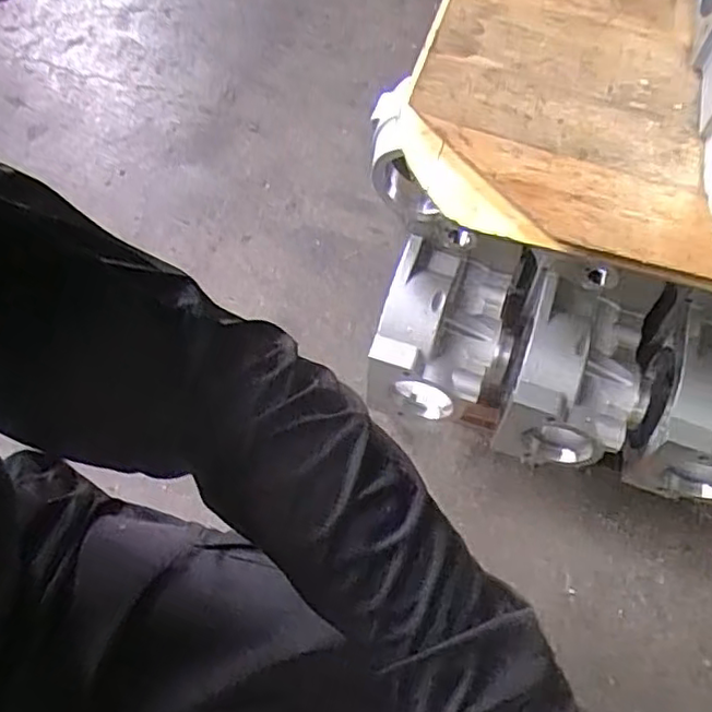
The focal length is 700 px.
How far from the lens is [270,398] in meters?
0.308

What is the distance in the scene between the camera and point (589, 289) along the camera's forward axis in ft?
2.620

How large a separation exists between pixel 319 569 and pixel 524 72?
0.592 metres

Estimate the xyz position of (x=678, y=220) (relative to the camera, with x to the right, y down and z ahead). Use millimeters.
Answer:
(280, -118, 607)

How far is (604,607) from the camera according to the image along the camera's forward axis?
37.42 inches

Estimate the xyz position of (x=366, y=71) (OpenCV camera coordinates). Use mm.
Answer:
(21, -587, 1443)

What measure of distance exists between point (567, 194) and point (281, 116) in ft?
3.061

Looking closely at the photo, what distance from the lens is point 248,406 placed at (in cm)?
30.9

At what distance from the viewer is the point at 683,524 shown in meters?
0.964

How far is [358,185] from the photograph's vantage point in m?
1.314

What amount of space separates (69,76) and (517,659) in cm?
151.4

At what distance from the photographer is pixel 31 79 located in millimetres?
1437

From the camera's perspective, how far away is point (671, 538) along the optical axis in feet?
3.132

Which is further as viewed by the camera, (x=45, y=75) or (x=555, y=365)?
(x=45, y=75)

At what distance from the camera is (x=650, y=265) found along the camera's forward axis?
587mm

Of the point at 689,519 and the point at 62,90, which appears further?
the point at 62,90

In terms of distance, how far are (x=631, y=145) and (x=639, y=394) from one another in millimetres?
281

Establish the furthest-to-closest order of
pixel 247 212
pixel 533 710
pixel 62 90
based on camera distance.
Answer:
1. pixel 62 90
2. pixel 247 212
3. pixel 533 710

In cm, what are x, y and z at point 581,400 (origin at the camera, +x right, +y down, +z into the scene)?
(24.5, 4.8, 76.1)

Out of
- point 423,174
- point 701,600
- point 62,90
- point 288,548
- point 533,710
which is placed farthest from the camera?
point 62,90

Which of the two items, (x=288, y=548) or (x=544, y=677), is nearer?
(x=544, y=677)

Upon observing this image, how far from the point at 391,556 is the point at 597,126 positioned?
0.524 metres

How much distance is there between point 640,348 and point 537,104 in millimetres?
306
